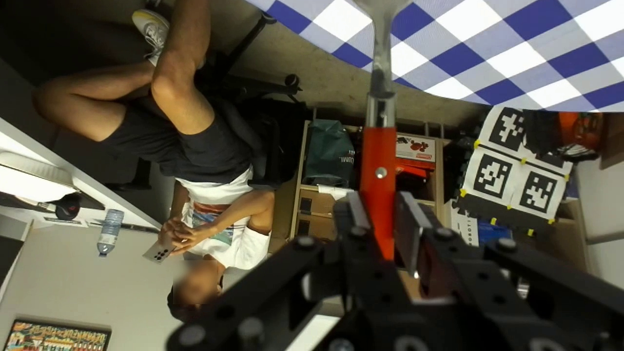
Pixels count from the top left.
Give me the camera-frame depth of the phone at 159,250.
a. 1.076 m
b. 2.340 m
a

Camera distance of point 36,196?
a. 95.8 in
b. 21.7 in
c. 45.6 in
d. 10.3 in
c

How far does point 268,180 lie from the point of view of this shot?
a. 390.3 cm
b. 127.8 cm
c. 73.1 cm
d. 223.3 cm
b

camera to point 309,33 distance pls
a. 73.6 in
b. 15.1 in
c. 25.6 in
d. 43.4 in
b

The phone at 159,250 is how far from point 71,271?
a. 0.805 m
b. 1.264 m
b

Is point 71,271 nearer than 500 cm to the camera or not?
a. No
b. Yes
b

